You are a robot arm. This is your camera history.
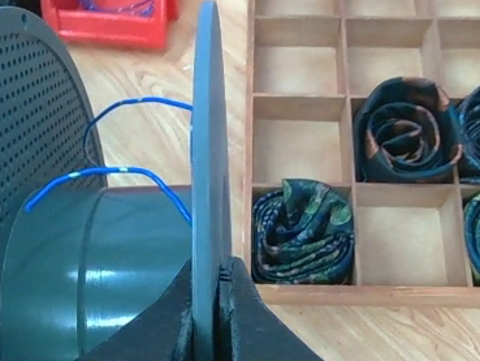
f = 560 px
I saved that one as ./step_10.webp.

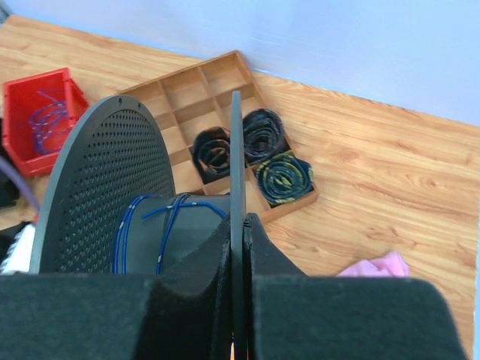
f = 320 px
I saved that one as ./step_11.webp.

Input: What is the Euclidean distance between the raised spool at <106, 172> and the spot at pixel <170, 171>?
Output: 8cm
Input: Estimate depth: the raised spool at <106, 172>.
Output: 15cm
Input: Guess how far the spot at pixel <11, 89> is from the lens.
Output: 62cm
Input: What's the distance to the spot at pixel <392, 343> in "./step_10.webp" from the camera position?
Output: 45cm
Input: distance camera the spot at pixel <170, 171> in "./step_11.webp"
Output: 22cm
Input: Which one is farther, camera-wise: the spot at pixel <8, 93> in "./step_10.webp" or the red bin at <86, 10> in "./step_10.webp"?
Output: the red bin at <86, 10> in "./step_10.webp"
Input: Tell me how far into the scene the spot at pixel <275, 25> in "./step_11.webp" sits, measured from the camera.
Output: 58cm
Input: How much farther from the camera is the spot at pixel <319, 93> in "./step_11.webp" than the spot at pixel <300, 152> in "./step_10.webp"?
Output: 15cm
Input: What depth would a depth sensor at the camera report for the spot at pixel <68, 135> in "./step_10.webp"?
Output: 21cm
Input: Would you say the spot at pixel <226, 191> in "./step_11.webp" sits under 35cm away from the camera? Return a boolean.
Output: false
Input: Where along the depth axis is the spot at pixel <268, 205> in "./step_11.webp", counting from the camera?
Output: 53cm
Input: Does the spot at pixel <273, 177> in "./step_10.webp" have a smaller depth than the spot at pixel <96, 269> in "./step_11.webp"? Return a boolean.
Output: false
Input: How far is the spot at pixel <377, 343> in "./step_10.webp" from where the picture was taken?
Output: 45cm
